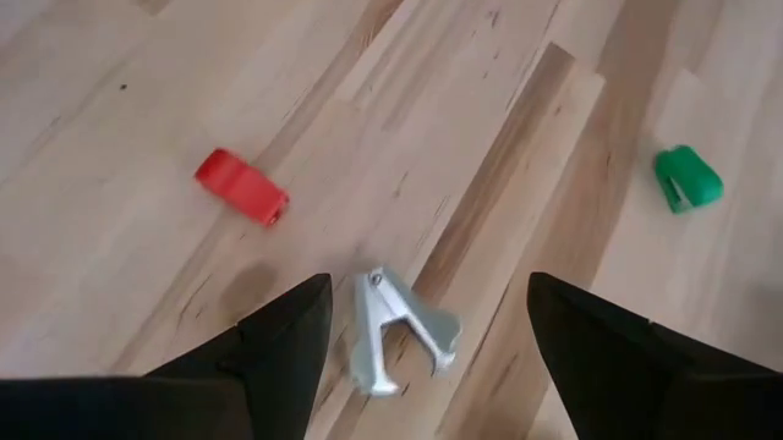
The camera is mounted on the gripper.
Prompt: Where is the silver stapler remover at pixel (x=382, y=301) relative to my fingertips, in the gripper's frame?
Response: Left: 1.8 cm, down: 4.0 cm, forward: 5.7 cm

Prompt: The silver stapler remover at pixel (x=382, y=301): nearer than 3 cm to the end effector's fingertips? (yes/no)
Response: No

